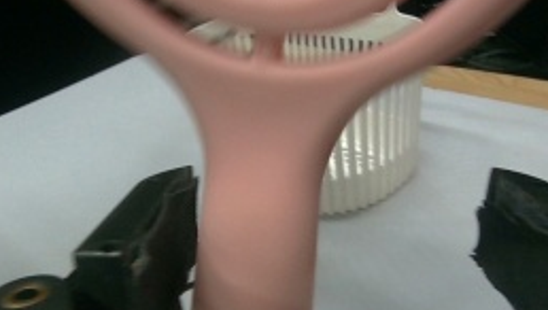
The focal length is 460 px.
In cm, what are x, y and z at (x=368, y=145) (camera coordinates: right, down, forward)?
(5.6, -0.5, 27.1)

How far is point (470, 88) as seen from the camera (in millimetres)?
454

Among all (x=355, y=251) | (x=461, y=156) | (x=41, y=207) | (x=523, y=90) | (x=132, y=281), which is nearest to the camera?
(x=132, y=281)

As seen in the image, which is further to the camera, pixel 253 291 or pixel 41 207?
pixel 41 207

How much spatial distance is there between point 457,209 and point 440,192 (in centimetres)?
1.9

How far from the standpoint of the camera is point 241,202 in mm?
85

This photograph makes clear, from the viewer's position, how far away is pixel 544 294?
7.6 cm

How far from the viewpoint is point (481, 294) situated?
0.736ft

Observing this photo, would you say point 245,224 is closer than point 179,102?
Yes

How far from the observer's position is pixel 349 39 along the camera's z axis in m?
0.322

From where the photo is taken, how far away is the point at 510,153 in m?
0.319

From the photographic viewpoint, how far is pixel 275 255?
86 millimetres

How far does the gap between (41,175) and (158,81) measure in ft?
0.620

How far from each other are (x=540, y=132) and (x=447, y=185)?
9.8 centimetres

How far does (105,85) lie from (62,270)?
1.041 feet

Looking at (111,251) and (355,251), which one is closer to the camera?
(111,251)

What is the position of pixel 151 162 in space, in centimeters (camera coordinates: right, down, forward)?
(-10.1, 0.7, 38.8)

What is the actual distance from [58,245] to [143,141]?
135mm

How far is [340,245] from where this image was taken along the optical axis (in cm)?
27.0

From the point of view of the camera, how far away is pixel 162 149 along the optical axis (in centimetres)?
40.2

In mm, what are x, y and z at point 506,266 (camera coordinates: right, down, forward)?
(46, 22, 88)

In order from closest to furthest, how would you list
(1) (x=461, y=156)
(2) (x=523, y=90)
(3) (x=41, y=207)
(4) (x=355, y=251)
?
(4) (x=355, y=251)
(1) (x=461, y=156)
(3) (x=41, y=207)
(2) (x=523, y=90)

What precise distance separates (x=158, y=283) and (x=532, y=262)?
0.067 m
